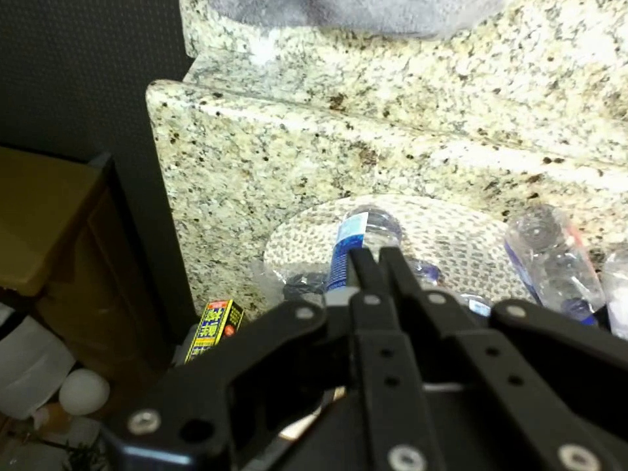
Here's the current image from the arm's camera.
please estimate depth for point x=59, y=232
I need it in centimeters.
184 centimetres
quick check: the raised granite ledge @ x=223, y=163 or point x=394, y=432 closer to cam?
point x=394, y=432
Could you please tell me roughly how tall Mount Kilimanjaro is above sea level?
About 5,895 metres
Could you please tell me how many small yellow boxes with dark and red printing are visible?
One yellow box
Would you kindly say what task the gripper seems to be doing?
It seems to be reaching for or picking up a clear bottle with a blue label.
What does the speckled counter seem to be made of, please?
Granite or similar stone
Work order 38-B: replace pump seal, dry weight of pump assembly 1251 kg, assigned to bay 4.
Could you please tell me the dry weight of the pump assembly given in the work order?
1251 kg
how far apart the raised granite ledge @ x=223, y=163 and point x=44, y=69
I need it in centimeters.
166 centimetres
